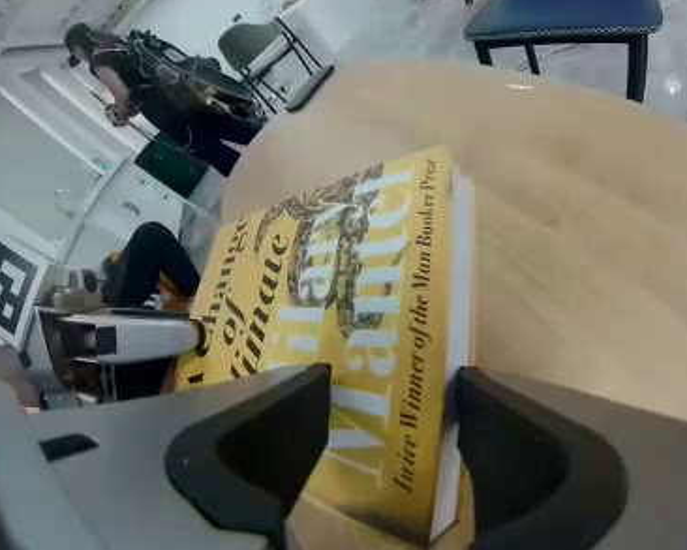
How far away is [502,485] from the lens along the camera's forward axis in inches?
2.49

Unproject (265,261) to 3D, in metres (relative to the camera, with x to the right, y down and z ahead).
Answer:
(-0.043, -0.007, 0.156)

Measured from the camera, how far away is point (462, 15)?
1176mm

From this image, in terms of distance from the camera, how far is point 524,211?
185 millimetres

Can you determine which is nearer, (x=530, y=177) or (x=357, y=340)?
(x=357, y=340)

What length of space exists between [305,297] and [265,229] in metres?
0.06

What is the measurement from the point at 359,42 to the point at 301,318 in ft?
8.80

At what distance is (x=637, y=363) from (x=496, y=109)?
0.27 metres

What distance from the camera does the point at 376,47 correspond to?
1.66 metres

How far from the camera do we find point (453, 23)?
1.20 meters

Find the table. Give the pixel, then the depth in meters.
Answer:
(627, 243), 0.127 meters

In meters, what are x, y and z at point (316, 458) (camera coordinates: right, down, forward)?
(-0.011, 0.063, 0.092)

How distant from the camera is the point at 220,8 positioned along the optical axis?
124.35 inches

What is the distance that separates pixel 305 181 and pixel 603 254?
38.7cm

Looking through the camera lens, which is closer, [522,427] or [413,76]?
[522,427]

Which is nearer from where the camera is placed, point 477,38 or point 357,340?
point 357,340

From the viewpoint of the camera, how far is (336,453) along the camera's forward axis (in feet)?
0.35

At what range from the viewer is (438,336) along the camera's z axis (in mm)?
94
